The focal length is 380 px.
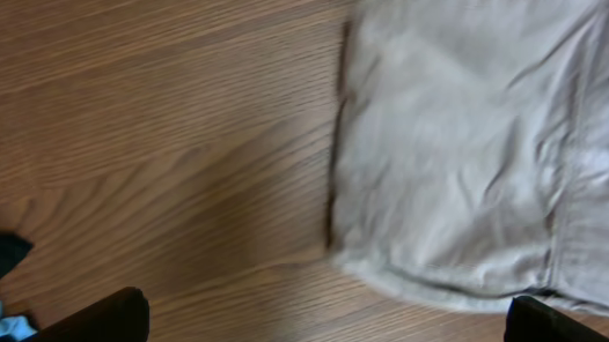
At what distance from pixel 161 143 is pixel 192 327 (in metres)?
0.17

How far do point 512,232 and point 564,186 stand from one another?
0.07 metres

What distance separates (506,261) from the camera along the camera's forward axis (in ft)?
1.18

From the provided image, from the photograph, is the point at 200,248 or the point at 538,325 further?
the point at 200,248

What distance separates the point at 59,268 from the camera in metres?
0.35

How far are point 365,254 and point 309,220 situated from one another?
0.207 ft

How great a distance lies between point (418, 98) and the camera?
35.1 cm

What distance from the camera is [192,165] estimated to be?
0.35 metres

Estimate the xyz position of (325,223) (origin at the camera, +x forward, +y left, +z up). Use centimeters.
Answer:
(35.3, -2.1, -5.0)

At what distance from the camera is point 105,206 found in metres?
0.34

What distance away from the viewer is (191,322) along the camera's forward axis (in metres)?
0.35

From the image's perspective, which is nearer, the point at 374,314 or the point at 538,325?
the point at 538,325

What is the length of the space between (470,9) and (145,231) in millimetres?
367

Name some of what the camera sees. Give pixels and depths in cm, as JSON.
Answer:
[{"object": "shorts", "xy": [491, 164], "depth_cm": 35.5}]

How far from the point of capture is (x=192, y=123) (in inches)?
13.58

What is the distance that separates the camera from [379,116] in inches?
13.78

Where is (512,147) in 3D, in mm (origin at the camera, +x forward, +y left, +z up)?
(355, -205, 23)
